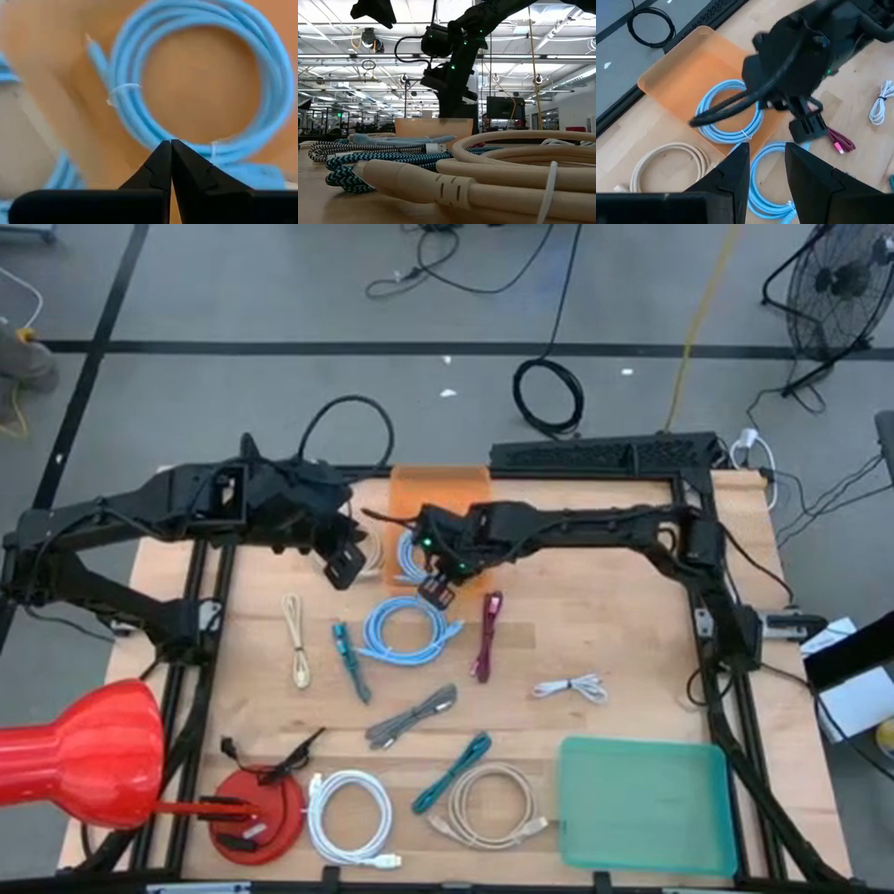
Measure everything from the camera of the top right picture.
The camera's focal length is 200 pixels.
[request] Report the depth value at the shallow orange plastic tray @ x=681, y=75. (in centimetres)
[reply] 45.1 cm
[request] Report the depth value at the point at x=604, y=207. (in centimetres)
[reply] 3.6 cm
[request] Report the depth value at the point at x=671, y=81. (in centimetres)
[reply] 44.3 cm
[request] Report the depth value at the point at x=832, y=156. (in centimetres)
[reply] 40.1 cm
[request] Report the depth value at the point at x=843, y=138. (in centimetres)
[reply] 40.4 cm
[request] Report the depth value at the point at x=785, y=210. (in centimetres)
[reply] 34.7 cm
